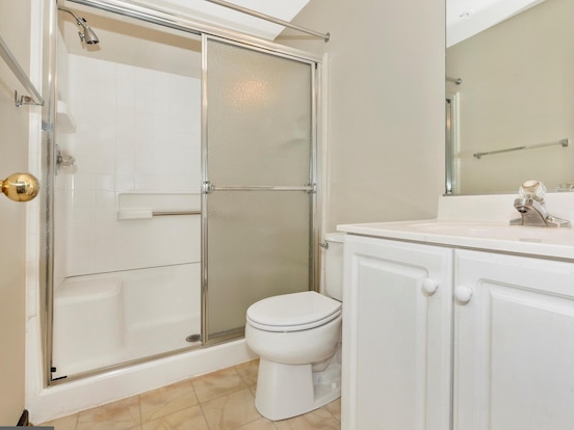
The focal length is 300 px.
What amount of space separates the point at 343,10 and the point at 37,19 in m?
1.54

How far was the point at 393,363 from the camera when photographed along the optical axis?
33.6 inches

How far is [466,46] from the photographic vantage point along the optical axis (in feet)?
3.92

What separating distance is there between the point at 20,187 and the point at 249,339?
1096 millimetres

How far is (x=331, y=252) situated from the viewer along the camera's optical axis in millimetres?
1655

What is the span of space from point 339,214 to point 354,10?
1.21m

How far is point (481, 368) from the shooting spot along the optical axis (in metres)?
0.64

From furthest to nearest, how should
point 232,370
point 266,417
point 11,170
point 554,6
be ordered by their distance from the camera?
1. point 232,370
2. point 266,417
3. point 11,170
4. point 554,6

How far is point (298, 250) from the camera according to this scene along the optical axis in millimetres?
2021

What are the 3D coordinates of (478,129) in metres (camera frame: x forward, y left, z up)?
(1.19, -0.79, 0.35)

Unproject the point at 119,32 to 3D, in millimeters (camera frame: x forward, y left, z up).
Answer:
(1976, 1069, 1174)

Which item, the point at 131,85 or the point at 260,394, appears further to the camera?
the point at 131,85

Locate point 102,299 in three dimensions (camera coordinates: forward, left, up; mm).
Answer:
(1842, 1054, -483)

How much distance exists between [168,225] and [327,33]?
6.27 feet

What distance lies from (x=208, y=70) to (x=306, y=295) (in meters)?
1.35

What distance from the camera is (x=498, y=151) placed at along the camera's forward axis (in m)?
1.12

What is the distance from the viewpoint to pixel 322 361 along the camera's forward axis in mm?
1532

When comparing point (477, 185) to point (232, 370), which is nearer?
point (477, 185)

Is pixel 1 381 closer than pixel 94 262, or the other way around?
pixel 1 381

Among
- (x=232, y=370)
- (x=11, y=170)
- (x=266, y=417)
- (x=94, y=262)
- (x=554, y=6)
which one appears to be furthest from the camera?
(x=94, y=262)

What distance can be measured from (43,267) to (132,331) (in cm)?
100

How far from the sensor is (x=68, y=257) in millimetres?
2272

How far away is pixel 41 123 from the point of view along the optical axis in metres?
1.38
